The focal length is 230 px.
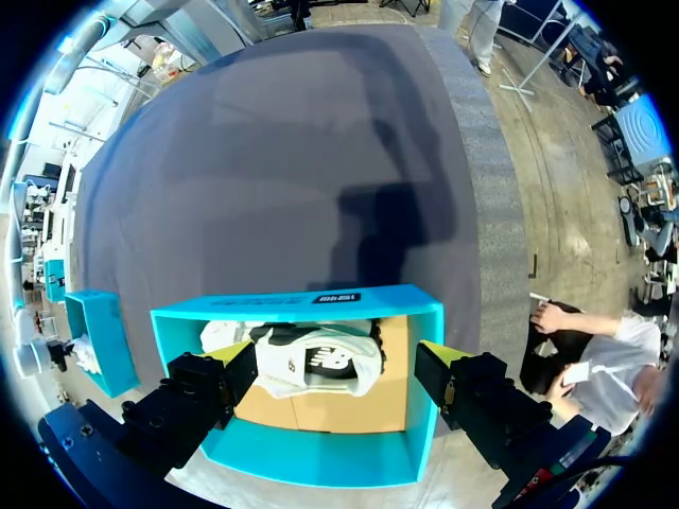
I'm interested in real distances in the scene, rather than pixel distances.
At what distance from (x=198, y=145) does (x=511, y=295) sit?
27.05 inches

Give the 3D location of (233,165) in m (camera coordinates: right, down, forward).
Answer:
(-0.193, -0.175, 0.360)

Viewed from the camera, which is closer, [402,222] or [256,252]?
[402,222]

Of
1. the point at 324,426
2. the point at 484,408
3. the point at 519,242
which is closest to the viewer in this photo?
the point at 484,408

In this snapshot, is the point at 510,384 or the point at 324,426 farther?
the point at 324,426

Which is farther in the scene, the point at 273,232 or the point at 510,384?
the point at 273,232

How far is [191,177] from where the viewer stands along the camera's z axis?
0.372 m

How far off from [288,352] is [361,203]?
23.7cm

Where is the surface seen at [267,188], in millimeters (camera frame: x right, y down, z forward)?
(-118, -121, 352)

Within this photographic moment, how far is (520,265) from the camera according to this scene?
30.7cm

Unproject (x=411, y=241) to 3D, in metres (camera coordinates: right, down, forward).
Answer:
(0.111, -0.028, 0.328)

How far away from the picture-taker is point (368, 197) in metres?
0.334

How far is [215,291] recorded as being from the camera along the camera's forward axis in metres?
0.366

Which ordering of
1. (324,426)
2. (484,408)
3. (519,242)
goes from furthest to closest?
(324,426), (519,242), (484,408)

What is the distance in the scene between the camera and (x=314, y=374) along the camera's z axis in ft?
0.912

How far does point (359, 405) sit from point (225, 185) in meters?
0.467

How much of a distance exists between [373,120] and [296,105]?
0.149 m

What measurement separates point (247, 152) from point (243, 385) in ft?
1.282

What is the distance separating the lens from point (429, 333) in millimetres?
215

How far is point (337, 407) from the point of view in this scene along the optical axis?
340 millimetres

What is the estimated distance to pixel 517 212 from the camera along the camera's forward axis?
307 mm

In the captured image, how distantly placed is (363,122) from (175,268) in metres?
0.461

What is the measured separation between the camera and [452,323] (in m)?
0.321
